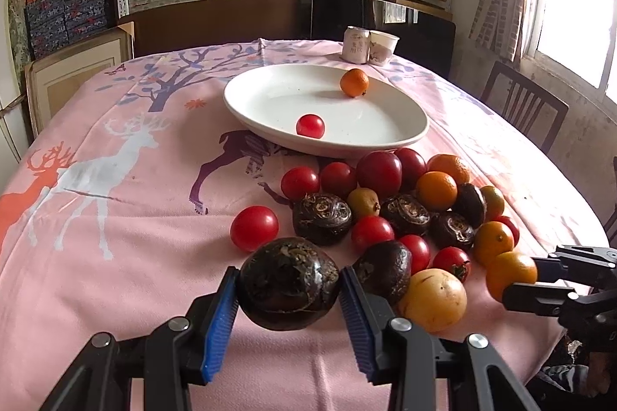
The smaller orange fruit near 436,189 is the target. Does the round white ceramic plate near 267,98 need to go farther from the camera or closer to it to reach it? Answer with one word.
closer
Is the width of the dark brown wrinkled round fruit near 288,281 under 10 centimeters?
yes
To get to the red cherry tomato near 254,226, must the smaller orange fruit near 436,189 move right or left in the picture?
left
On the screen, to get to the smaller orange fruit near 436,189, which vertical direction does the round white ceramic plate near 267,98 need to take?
down
